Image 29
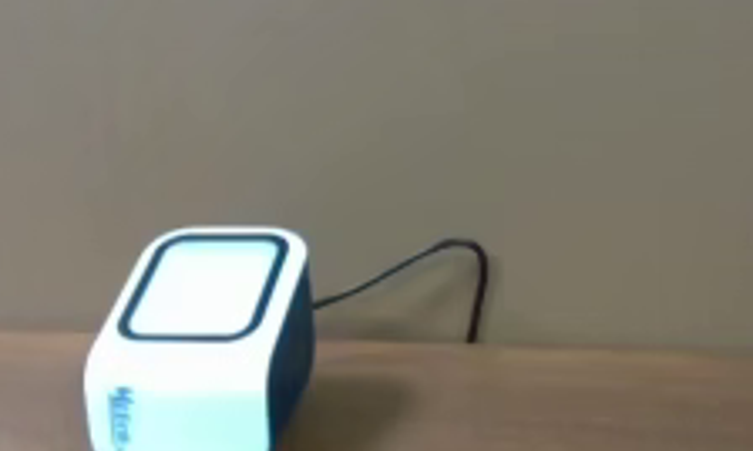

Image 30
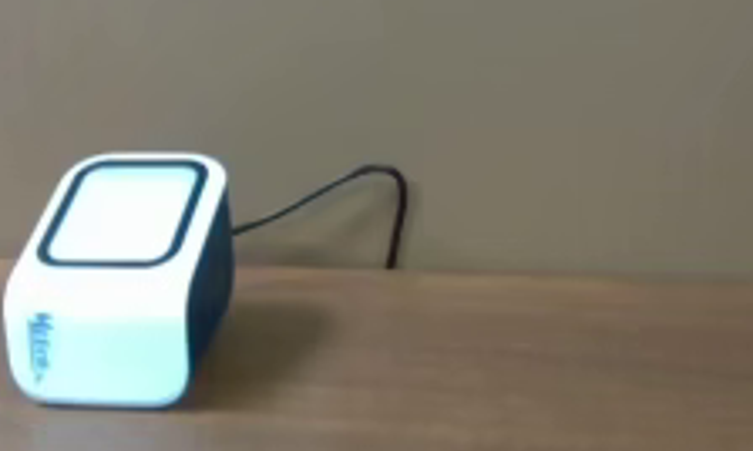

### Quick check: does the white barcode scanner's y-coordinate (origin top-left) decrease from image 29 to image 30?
yes

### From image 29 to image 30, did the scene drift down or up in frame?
up

